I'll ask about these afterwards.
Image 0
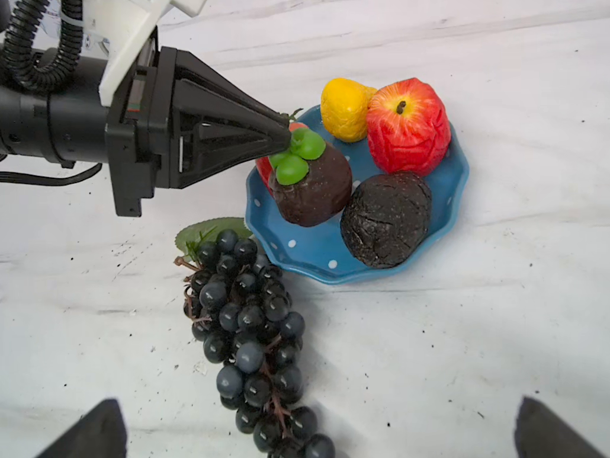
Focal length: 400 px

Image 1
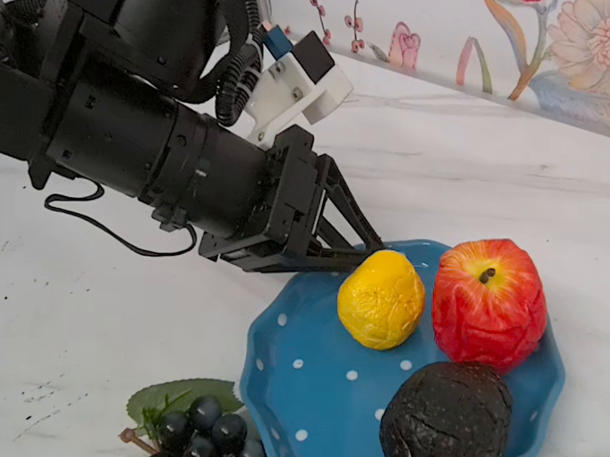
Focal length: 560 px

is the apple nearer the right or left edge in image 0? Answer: right
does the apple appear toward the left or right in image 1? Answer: right
